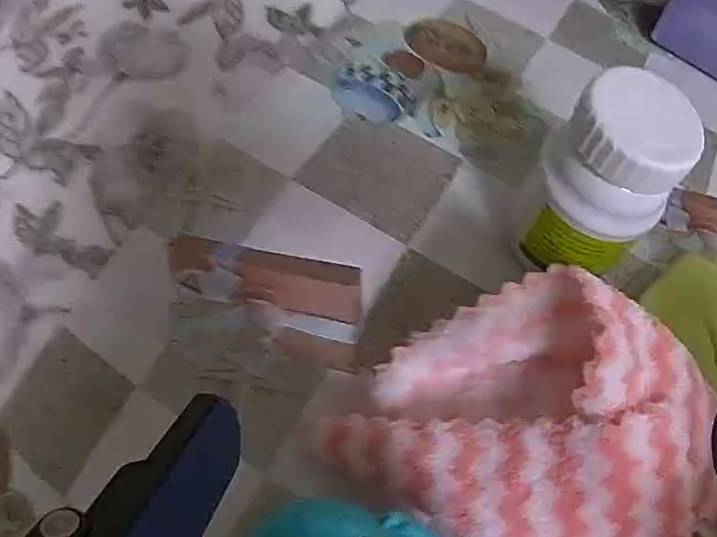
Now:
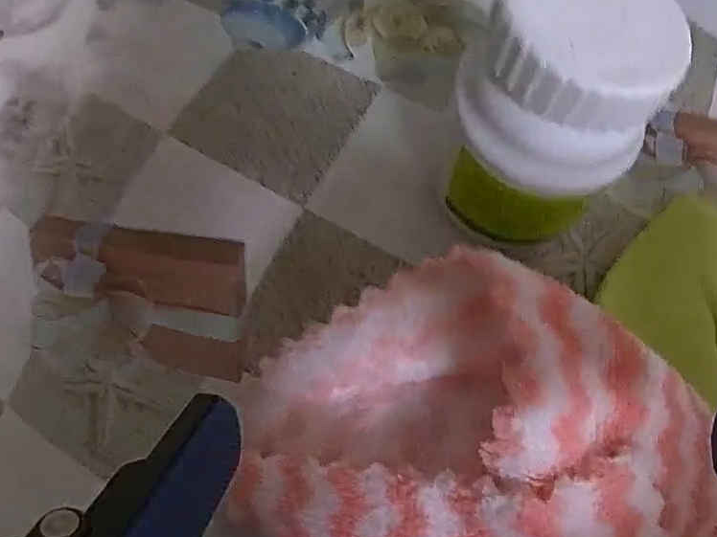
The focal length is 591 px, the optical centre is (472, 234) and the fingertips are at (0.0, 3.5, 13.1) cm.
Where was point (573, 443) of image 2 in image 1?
[633, 391]
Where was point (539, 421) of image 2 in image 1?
[614, 371]
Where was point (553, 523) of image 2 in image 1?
[622, 443]
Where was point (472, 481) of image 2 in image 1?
[564, 419]
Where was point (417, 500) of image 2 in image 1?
[521, 439]
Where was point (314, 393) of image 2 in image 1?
[434, 373]
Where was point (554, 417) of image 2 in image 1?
[623, 371]
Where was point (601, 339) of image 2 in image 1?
[647, 329]
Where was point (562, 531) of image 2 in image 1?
[627, 450]
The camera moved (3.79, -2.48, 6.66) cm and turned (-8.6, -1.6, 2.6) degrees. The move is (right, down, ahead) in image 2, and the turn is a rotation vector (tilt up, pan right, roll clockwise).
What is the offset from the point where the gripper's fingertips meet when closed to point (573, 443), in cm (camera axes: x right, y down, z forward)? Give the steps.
Match in image 1: (633, 391)
Lens distortion: small
Without the rotation = (633, 391) rotated by (8.6, 1.6, -2.6) degrees = (651, 292)
Disparity in y = 292 - 443 = -151 px
Pixels from centre = 292 - 234 = 58 px
Depth = (focal length · move down - pixels from centre · move ahead) / disparity = (591 · (-2.48) - 58 · 6.66) / (-151) = (-1465.68 - 386.28) / (-151) = -1851.96 / (-151) = 12.3 cm
Right of the camera ≈ 2.2 cm
Down from the camera ≈ 4.6 cm
From the fingertips = (right, down, depth) - fingertips = (2.2, 4.6, 12.3) - (0.0, 3.5, 13.1) = (2.2, 1.1, -0.8) cm
If I closed now, would that point be between the fingertips? maybe
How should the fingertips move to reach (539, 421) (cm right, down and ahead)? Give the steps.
Match in image 1: (614, 371)
Lens distortion: small
Without the rotation = (614, 371) rotated by (8.6, 1.6, -2.6) degrees = (632, 274)
Disparity in y = 274 - 421 = -147 px
Pixels from centre = 274 - 234 = 40 px
Depth = (focal length · move down - pixels from centre · move ahead) / disparity = (591 · (-2.48) - 40 · 6.66) / (-147) = (-1465.68 - 266.4) / (-147) = -1732.08 / (-147) = 11.8 cm
Right of the camera ≈ 1.4 cm
Down from the camera ≈ 3.9 cm
From the fingertips = (right, down, depth) - fingertips = (1.4, 3.9, 11.8) - (0.0, 3.5, 13.1) = (1.4, 0.4, -1.3) cm
If I closed now, would that point be between the fingertips? yes
